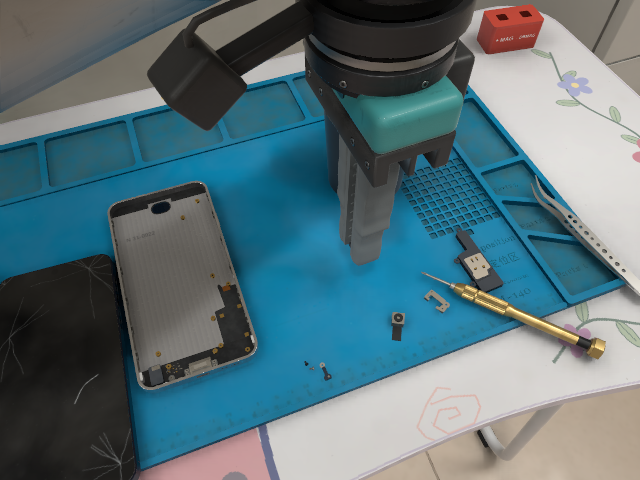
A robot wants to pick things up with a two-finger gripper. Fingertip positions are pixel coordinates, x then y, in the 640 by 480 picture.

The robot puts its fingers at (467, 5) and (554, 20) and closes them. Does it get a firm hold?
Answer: No

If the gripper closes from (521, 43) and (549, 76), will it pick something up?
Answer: No

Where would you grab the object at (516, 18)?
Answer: [[475, 25], [539, 48]]

